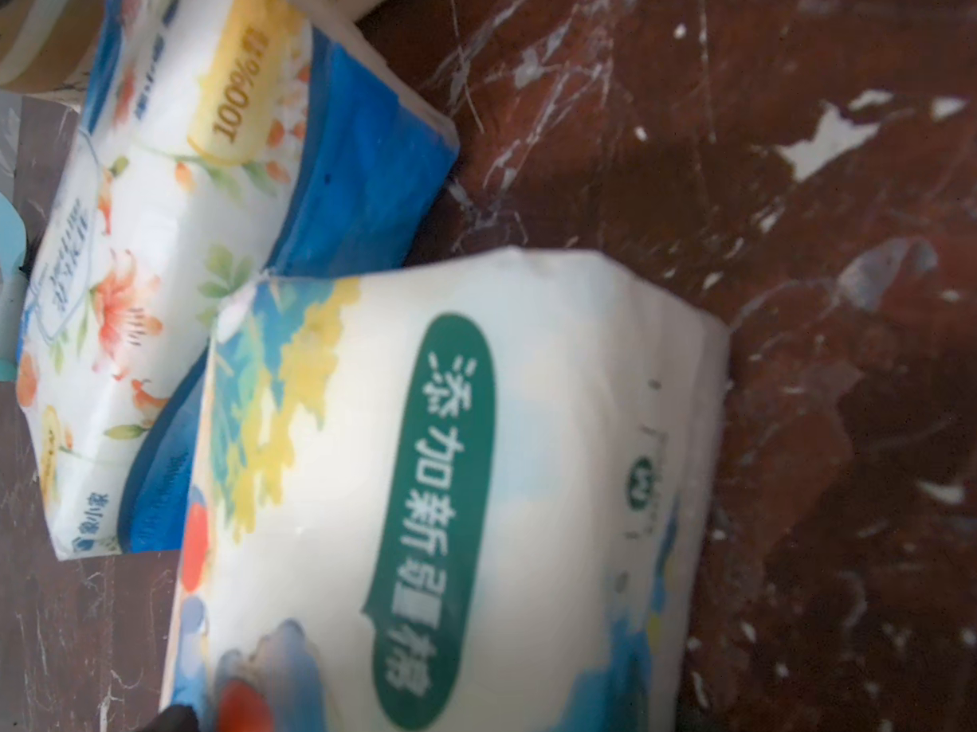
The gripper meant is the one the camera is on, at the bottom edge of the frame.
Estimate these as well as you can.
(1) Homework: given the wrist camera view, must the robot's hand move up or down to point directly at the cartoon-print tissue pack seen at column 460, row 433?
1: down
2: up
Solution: 2
